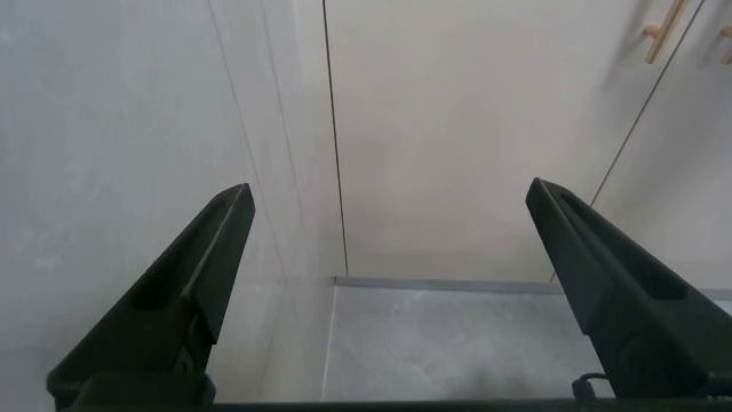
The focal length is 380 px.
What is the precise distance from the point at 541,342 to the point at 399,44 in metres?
0.648

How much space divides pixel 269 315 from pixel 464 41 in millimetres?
346

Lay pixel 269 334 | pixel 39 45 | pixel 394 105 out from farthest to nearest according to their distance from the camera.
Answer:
pixel 394 105
pixel 269 334
pixel 39 45

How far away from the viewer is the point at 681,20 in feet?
1.303

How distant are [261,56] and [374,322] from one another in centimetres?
61.5

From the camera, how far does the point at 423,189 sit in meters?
0.572

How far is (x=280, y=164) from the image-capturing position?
1.111ft

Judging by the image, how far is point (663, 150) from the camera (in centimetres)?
51.9

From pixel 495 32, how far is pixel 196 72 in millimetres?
332

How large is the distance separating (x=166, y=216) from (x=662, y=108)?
1.870ft

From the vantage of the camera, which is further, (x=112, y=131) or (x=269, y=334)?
(x=269, y=334)

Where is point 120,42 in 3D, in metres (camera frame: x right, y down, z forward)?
(-0.091, -0.063, 0.139)

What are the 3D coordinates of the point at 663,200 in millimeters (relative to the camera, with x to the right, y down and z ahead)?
(474, -15, 584)

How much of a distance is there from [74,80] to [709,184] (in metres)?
0.761

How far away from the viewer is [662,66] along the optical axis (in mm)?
431

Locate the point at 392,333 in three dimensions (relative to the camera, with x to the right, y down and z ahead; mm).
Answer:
(58, 252, 762)

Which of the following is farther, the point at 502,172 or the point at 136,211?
the point at 502,172

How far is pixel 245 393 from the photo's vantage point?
27.3cm

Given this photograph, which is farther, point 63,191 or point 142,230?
point 142,230

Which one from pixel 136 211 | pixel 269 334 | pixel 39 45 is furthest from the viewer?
pixel 269 334

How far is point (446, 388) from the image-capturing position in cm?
69.2

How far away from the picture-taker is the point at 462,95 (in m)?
0.455

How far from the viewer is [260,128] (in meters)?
0.283
